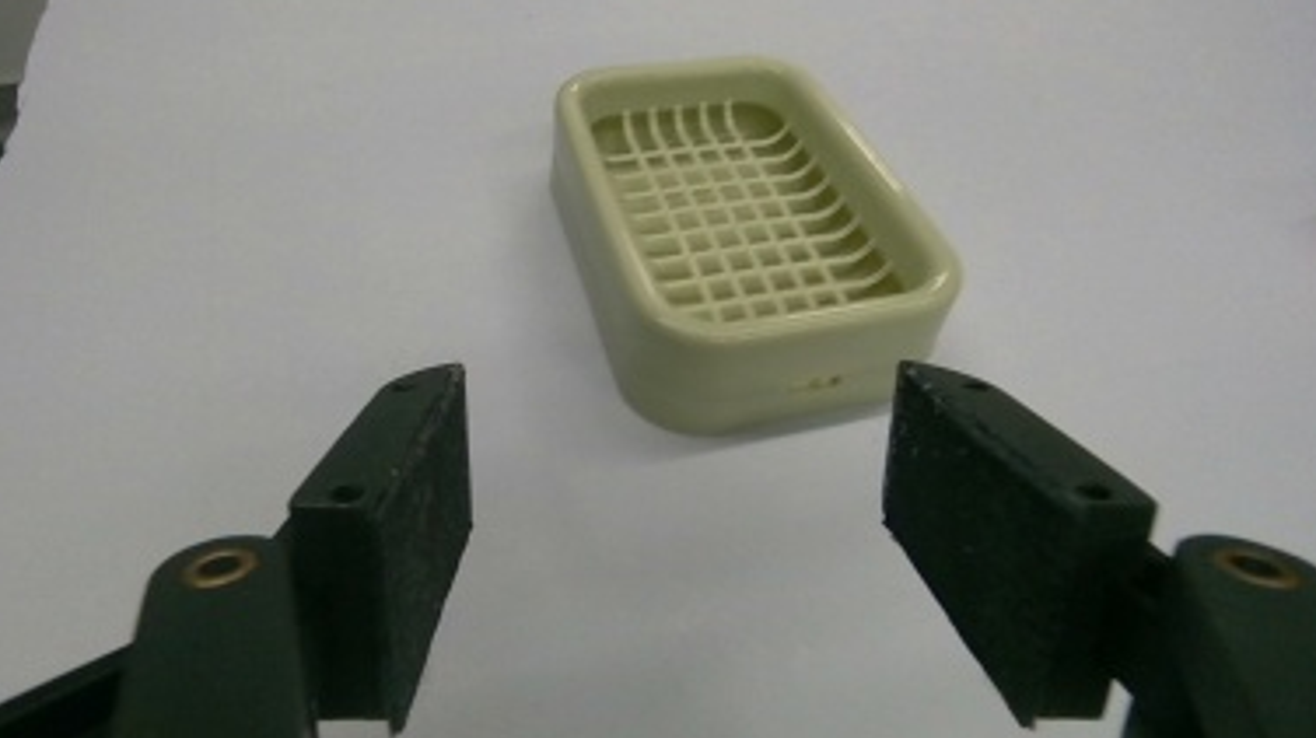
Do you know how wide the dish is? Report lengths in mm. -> 91
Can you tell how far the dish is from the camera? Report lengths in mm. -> 215
